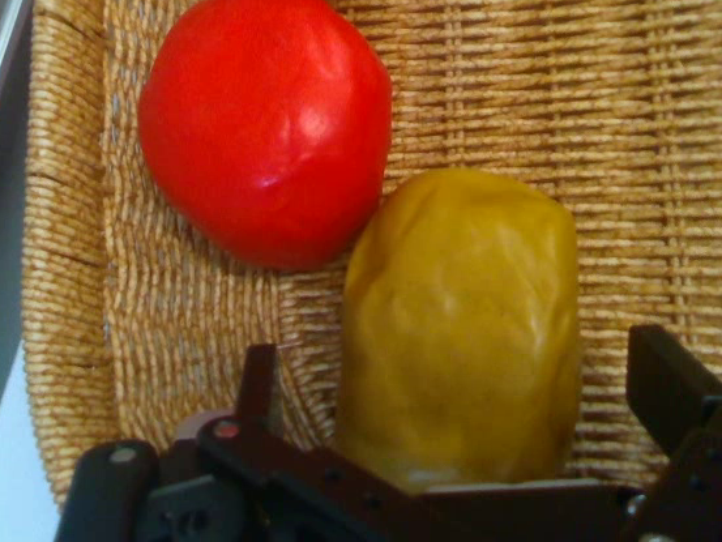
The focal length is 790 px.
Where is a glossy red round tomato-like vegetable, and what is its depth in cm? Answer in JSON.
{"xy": [266, 124], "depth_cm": 19.8}
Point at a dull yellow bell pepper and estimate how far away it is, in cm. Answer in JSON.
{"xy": [461, 319], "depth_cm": 18.3}
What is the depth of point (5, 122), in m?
0.461
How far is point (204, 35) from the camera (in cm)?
20.8
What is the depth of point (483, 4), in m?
0.245
